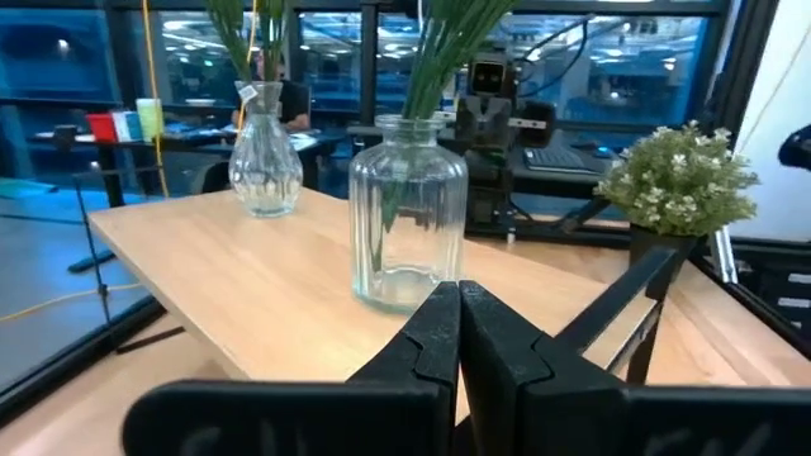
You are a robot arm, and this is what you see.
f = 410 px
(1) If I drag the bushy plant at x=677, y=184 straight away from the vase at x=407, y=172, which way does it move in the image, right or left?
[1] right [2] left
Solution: [1]
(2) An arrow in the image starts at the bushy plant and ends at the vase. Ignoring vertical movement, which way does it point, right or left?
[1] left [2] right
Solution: [1]
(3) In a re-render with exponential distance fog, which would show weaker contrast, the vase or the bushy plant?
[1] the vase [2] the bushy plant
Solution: [2]
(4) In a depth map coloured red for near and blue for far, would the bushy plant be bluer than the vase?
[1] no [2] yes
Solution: [2]
